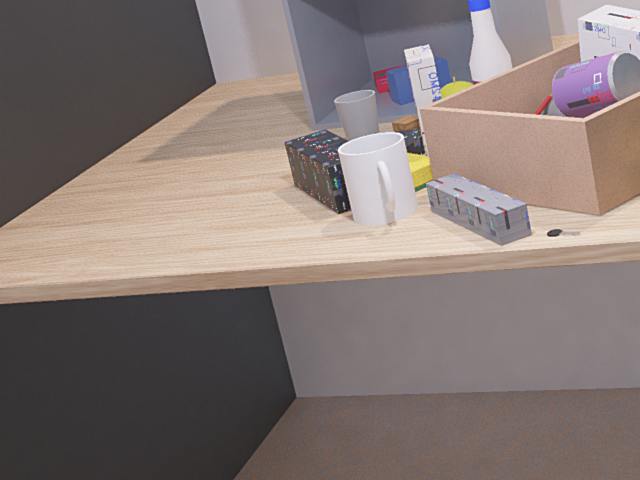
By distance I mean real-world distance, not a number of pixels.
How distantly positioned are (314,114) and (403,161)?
58.1cm

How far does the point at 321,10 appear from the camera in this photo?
239.3 centimetres

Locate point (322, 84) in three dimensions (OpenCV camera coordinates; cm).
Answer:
(0.4, -27.8, 237.7)

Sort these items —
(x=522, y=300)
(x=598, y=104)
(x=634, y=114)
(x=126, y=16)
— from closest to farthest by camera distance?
(x=634, y=114)
(x=598, y=104)
(x=126, y=16)
(x=522, y=300)

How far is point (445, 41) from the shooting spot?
249.6 centimetres

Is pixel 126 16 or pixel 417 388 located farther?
pixel 417 388

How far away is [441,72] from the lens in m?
2.341

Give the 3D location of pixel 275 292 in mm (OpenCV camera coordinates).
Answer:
(-103, 122, 3094)

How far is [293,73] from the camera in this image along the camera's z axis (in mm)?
2853

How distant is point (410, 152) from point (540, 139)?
38.9 cm

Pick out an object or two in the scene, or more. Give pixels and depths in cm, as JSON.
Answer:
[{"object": "can", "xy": [596, 83], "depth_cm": 174.0}, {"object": "mug", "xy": [378, 178], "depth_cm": 176.9}]

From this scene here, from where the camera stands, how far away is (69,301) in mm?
2372

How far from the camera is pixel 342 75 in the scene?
8.062 feet

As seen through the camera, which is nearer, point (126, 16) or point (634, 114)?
point (634, 114)

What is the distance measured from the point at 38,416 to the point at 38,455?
2.58 inches

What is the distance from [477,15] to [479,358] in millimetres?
1217

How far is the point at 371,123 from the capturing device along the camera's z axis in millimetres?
2073

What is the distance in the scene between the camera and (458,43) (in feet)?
8.161
